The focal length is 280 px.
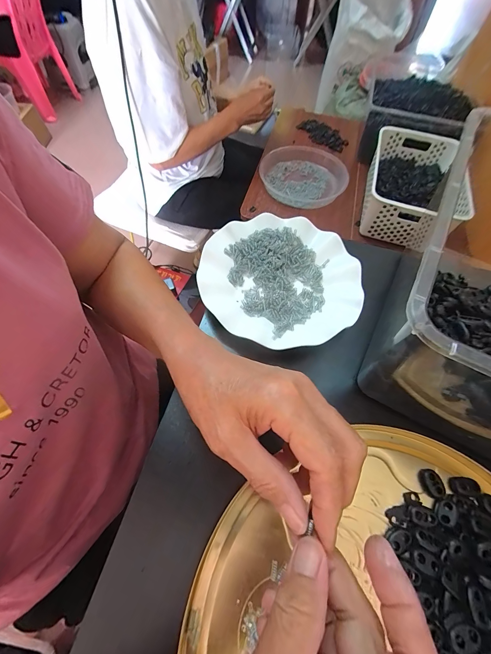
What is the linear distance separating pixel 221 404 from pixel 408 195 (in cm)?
77.8

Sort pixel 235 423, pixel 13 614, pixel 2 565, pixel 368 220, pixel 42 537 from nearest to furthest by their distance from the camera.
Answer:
pixel 235 423
pixel 2 565
pixel 42 537
pixel 13 614
pixel 368 220

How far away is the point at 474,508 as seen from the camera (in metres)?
0.224

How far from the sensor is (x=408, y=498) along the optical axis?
0.763 feet

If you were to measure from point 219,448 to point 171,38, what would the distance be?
0.870 meters

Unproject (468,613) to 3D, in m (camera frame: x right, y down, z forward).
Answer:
(0.150, 0.193, 0.185)

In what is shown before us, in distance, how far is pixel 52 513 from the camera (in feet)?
0.817

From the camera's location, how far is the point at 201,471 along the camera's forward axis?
15.23 inches

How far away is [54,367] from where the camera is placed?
7.60 inches

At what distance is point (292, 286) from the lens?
32.5 cm

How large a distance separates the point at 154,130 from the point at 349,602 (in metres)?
0.876

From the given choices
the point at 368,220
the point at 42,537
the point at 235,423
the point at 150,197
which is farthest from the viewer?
the point at 150,197

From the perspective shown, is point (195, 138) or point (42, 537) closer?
point (42, 537)

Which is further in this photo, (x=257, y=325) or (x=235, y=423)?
(x=257, y=325)

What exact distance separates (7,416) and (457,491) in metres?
0.346

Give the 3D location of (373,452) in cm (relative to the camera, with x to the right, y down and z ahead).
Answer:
(11.6, 11.5, 25.0)

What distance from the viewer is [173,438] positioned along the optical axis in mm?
398

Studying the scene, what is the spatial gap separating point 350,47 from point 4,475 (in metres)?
1.766

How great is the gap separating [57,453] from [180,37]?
0.904 m

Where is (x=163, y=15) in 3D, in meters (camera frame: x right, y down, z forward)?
(-0.186, -0.704, 0.620)

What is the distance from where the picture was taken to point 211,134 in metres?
0.742

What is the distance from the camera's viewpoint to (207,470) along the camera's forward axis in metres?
0.387

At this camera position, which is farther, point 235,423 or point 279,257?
point 279,257
